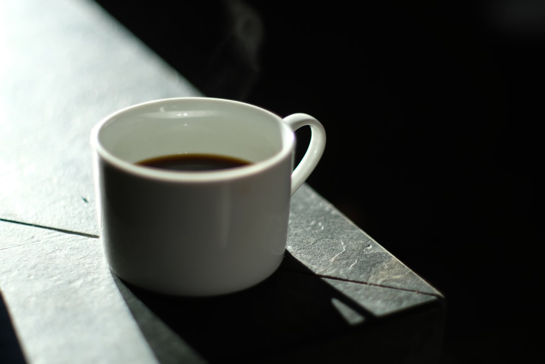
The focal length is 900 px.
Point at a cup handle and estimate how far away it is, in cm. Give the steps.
Position in the image: (312, 149)
Opposite edges: (292, 194), (309, 115)
Apparent size = sqrt((309 - 292)^2 + (194 - 115)^2) = 81 px
Actual size: about 3.6 cm
Distance = focal length * actual size / apparent size = 900 * 3.6 / 81 = 40.0 cm
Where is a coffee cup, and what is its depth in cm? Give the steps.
Position in the image: (198, 192)
Opposite edges: (100, 228), (324, 146)
Apparent size = sqrt((324 - 100)^2 + (228 - 146)^2) = 239 px
Actual size: about 9.7 cm
Distance = focal length * actual size / apparent size = 900 * 9.7 / 239 = 36.5 cm
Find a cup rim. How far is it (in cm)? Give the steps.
Position in the image: (193, 173)
Opposite edges: (91, 145), (292, 149)
Apparent size = sqrt((292 - 91)^2 + (149 - 145)^2) = 201 px
Actual size: about 7.8 cm
Distance = focal length * actual size / apparent size = 900 * 7.8 / 201 = 34.9 cm
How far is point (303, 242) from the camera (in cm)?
43.2
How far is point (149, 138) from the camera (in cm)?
39.4
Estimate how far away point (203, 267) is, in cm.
35.9
